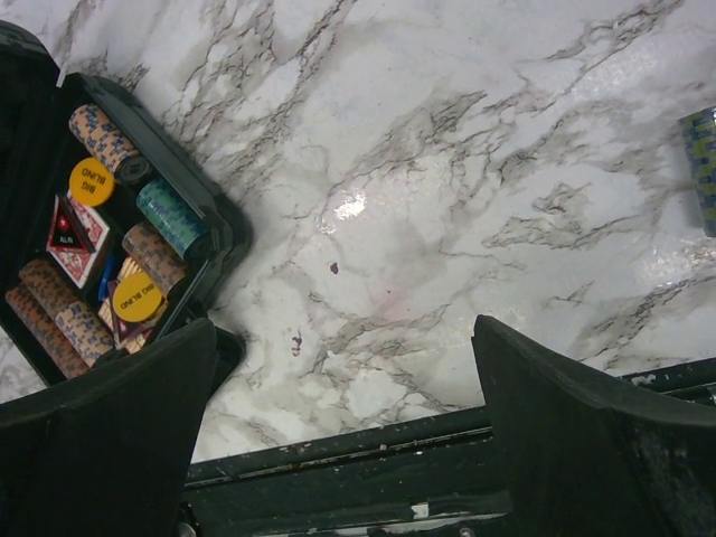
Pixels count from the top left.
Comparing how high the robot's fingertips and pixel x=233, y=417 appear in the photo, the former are higher.
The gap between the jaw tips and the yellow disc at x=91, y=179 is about 15.7 inches.
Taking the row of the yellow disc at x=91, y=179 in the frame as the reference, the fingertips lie below it.
